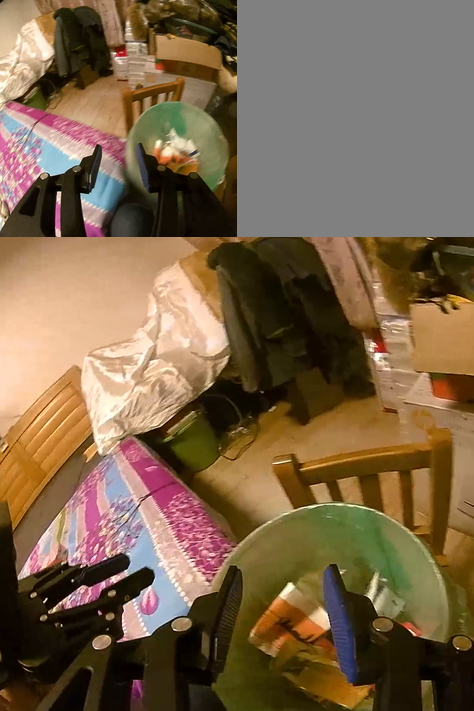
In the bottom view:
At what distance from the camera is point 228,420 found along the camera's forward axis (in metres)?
1.656

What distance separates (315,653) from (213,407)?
1.493m

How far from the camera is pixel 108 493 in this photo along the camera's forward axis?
2.533 feet

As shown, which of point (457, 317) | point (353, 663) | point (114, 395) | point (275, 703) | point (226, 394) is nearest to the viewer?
point (353, 663)

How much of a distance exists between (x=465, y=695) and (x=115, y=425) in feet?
4.891

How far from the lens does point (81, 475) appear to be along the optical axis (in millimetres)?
1260

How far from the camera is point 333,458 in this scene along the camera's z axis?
35.9 cm

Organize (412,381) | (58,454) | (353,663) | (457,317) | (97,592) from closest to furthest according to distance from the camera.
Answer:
(353,663) < (457,317) < (97,592) < (412,381) < (58,454)

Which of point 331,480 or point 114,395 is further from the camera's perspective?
point 114,395

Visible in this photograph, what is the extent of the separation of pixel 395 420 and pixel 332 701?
125.0 cm

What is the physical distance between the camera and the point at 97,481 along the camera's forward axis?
3.216ft

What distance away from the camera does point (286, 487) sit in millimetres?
403

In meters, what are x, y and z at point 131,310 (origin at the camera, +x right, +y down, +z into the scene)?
(-0.867, -1.272, 1.739)

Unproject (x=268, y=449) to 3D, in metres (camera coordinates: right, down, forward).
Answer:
(0.165, -0.132, 1.465)

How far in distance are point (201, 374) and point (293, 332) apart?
563mm

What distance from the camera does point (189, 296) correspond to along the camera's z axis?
53.94 inches

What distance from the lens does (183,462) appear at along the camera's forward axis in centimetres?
157.4

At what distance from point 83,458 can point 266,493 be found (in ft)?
3.735

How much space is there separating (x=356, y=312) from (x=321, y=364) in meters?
0.346

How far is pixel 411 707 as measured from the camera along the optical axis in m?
0.035

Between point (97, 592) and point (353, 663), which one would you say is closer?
point (353, 663)

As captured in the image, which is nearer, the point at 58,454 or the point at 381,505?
the point at 381,505

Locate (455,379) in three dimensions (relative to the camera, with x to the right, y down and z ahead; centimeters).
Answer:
(43.6, -21.4, 40.6)
